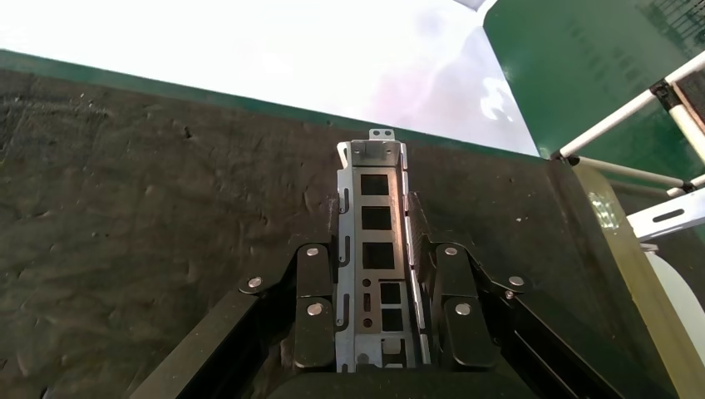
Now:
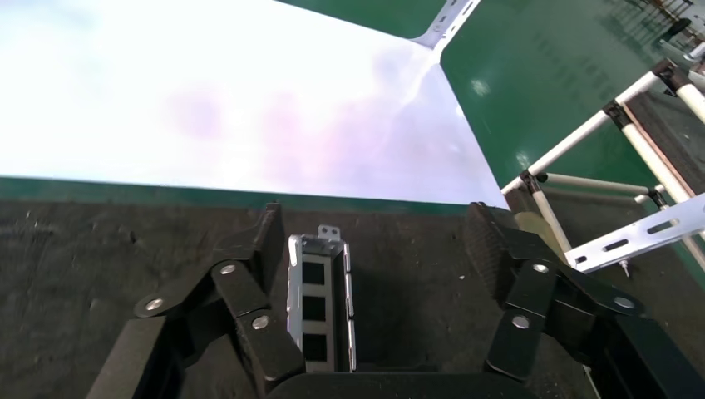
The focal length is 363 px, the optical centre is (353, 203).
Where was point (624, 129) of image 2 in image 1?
[672, 110]
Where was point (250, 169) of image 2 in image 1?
hidden
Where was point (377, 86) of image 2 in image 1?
[419, 41]
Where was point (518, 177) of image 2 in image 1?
[549, 156]
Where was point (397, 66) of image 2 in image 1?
[440, 24]
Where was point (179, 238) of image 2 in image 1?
[234, 140]
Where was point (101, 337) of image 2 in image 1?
[157, 222]
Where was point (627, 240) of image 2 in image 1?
[682, 210]
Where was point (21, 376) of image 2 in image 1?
[80, 246]
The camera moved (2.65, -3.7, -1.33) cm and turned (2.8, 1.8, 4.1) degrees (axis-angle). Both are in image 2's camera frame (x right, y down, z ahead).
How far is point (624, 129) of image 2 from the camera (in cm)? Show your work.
In image 1: (672, 110)
Lens distortion: small
Corrected for the turn = (672, 110) rotated by (-2.8, -1.8, -4.1) degrees = (642, 110)
Parallax in y = 110 - 129 = -19 px
Pixels from centre = 110 - 203 = -93 px
Depth = (focal length * move down - pixels from centre * move ahead) / parallax = (363 * (-3.7) - (-93) * (-1.33)) / (-19) = (-1343.1 - 123.69) / (-19) = -1466.79 / (-19) = 77.2 cm
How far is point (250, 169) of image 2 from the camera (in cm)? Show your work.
In image 1: hidden, so can't triangulate
Estimated depth ~ 39.0 cm
